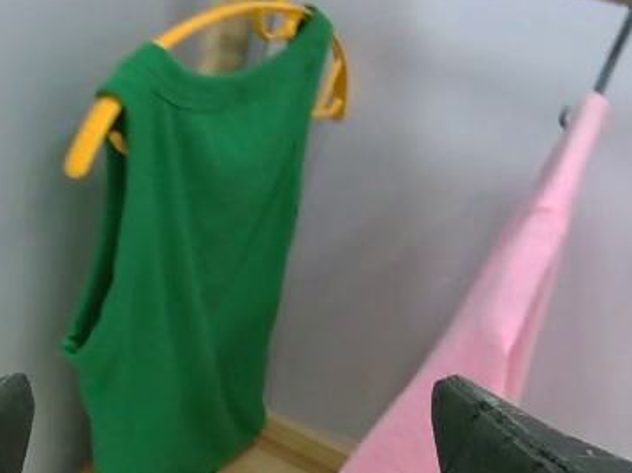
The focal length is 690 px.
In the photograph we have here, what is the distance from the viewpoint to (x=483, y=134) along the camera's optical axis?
2.287 ft

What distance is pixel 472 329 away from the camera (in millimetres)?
332

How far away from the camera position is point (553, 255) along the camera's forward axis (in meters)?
0.332

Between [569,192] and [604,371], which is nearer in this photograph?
[569,192]

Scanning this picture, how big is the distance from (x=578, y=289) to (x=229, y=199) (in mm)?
379

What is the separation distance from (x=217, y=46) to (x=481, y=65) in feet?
0.895

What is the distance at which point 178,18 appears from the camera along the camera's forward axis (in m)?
0.548

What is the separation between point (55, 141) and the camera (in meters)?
0.448

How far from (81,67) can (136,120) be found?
8.7 cm

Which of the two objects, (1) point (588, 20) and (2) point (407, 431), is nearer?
(2) point (407, 431)

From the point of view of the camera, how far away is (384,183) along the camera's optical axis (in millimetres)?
739

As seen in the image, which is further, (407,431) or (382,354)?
(382,354)

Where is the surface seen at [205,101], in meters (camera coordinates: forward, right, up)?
(0.454, -0.073, 0.088)

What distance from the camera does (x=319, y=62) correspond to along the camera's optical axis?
59.3 cm

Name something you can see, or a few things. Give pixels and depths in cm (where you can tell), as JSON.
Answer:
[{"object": "yellow hanger", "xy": [185, 30]}, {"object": "pink shirt", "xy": [418, 452], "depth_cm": 33.9}]

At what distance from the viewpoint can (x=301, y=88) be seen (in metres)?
0.577

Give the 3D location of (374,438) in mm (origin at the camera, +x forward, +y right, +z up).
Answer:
(372, 31, -110)

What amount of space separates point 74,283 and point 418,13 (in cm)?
40.5
